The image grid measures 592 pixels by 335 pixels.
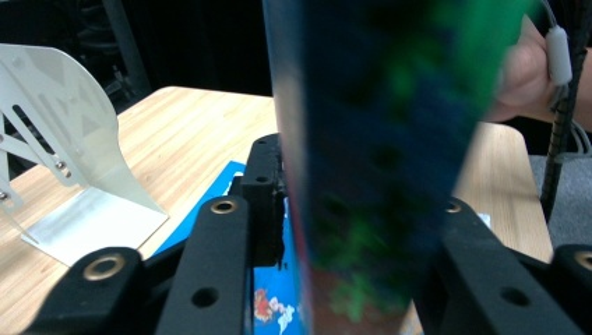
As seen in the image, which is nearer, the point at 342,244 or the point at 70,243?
the point at 342,244

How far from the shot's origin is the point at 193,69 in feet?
4.452

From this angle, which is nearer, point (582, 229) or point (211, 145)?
point (211, 145)

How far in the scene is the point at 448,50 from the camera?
0.130 ft

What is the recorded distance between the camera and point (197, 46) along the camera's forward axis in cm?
128.1

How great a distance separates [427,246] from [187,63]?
1468mm

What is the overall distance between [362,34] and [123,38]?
58.71 inches

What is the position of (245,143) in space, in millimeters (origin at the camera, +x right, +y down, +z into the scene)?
(-70, -34, 418)

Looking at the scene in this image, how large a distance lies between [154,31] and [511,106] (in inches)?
54.82

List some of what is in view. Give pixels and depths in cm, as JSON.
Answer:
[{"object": "blurred cover", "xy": [377, 159], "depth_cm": 5.0}]

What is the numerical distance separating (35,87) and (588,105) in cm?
46.2

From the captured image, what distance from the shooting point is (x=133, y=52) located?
4.145 feet

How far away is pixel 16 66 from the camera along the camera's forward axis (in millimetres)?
266

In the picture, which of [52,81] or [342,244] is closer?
[342,244]

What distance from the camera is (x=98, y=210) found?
0.332 m

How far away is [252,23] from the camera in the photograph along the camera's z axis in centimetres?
113.3

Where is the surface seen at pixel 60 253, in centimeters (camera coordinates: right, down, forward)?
(-22.7, 8.3, 29.0)

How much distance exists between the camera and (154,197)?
345 mm
